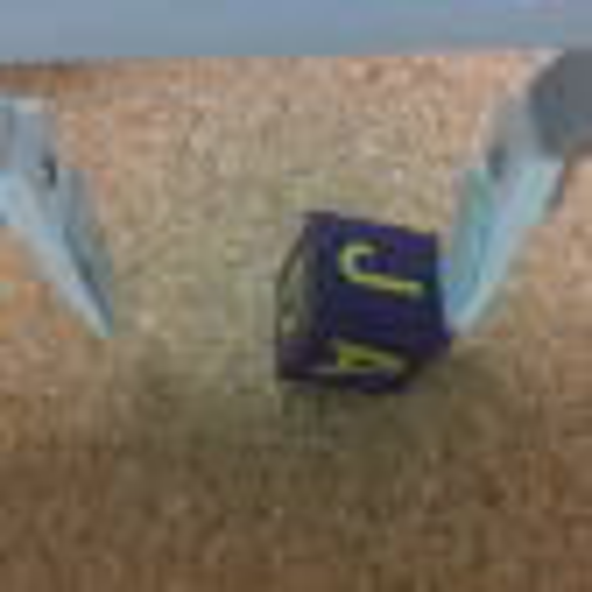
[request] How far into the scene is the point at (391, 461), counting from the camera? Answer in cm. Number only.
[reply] 19.5
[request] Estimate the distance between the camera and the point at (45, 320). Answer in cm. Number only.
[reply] 22.2
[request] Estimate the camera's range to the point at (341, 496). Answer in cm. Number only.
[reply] 19.1
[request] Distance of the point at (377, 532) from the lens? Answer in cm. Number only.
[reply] 18.6
